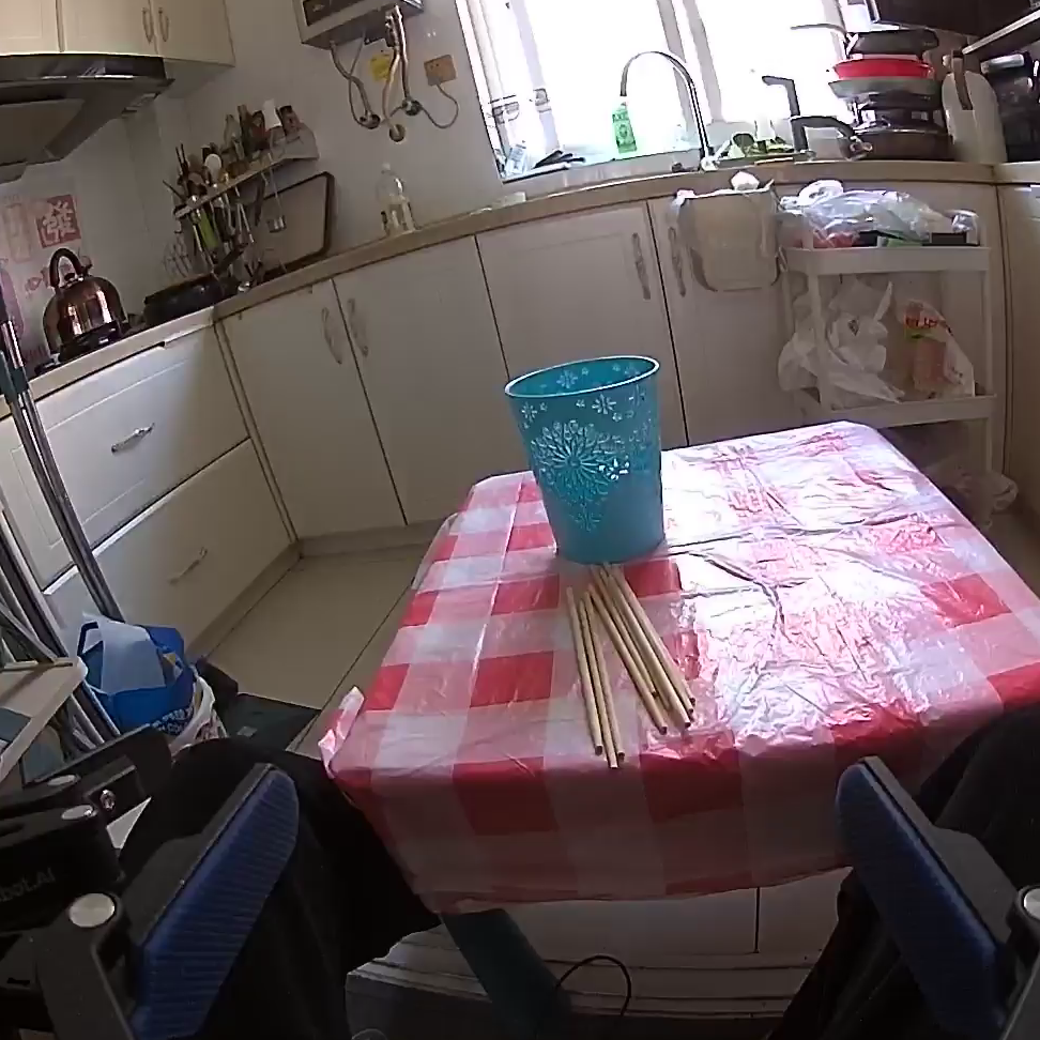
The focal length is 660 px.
The teal bucket near [587, 418] is roughly 10.9 centimeters across.
The camera sees the teal bucket near [587, 418] at a depth of 50.6 centimeters.
